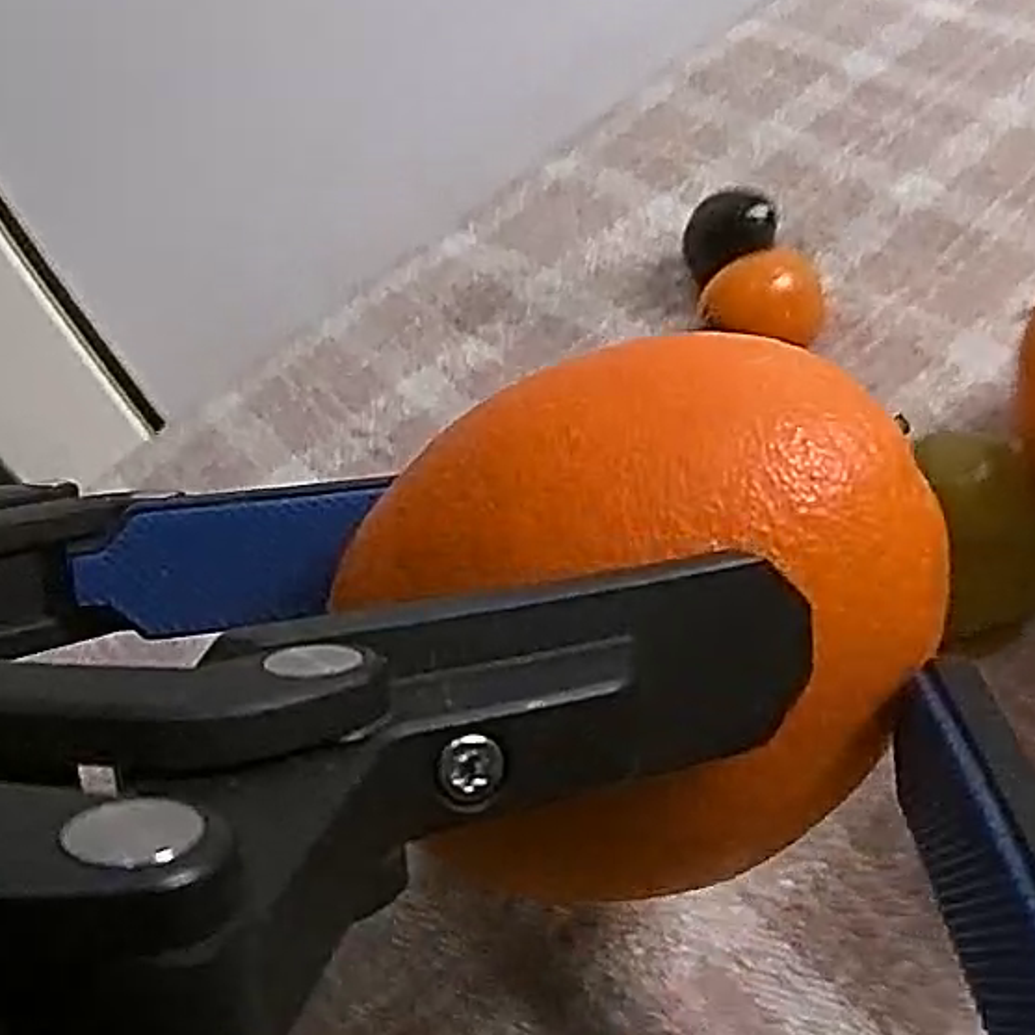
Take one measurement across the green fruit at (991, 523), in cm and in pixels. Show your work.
Actual size ≈ 3.3 cm
Opposite edges: (977, 434), (1008, 631)
Size in the image = √((1008 - 977)² + (631 - 434)²) = 199 px
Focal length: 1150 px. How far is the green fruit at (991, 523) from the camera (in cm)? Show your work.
Depth = focal length · actual size / size in the image = 1150 · 3.3 / 199 = 19.1 cm
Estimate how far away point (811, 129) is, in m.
0.303
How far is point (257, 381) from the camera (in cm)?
29.7
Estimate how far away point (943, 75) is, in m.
0.305
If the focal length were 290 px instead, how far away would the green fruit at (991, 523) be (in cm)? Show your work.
Depth = focal length · actual size / size in the image = 290 · 3.3 / 199 = 4.8 cm
